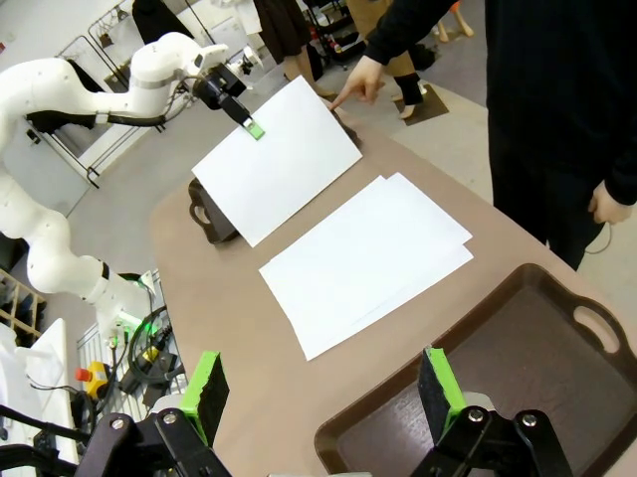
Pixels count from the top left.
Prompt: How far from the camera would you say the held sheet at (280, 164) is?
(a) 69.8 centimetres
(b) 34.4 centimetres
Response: (a)

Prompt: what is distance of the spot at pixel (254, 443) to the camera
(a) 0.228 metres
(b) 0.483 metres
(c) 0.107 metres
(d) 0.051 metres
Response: (b)

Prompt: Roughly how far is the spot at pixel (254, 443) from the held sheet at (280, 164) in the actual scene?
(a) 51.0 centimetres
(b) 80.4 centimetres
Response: (a)

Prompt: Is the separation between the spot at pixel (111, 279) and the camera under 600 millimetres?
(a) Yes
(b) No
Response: (b)

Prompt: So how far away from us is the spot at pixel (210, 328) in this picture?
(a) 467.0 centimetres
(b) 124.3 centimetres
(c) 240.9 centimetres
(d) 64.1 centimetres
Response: (d)

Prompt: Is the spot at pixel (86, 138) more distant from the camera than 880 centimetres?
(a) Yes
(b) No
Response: (b)

